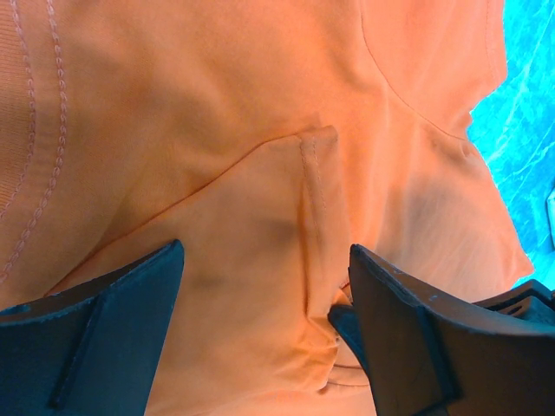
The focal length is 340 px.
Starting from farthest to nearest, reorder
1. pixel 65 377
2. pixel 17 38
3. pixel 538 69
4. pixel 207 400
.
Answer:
1. pixel 538 69
2. pixel 207 400
3. pixel 17 38
4. pixel 65 377

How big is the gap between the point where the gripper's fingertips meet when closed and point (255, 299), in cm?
5.0

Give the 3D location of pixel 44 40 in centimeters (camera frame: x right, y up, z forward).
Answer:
(-7.1, 5.2, 10.2)

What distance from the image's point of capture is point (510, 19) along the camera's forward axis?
0.26m

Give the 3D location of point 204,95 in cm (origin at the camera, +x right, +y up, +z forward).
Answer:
(-2.9, 4.6, 13.7)

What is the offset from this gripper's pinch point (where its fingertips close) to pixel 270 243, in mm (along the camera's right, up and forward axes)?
(3, 0, 33)

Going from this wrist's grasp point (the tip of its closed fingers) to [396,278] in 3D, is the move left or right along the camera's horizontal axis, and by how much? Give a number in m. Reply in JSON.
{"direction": "right", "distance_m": 0.042}

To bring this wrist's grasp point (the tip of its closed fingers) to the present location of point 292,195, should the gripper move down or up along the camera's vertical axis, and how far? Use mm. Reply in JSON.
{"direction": "up", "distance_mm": 25}

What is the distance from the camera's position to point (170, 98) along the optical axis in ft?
0.42

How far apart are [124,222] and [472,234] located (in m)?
0.32

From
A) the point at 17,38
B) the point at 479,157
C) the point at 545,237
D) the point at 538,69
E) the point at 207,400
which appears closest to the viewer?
the point at 17,38

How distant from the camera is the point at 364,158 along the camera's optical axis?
0.20m

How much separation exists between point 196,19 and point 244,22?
0.02 m

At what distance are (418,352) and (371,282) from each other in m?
0.04

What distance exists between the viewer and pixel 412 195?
0.25 m

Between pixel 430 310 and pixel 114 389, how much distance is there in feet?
0.28

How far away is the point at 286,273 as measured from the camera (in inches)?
7.71

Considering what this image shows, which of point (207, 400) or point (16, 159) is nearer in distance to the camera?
point (16, 159)

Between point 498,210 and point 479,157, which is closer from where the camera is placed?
point 479,157

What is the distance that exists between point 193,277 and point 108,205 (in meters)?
0.05

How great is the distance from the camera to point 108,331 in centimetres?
8.8

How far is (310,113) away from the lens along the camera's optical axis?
0.559ft

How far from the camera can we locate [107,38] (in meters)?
0.11

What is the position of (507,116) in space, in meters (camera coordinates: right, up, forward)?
(0.216, 0.088, 0.313)

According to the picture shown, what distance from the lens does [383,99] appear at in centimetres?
19.9

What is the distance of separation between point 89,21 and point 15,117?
0.125 feet
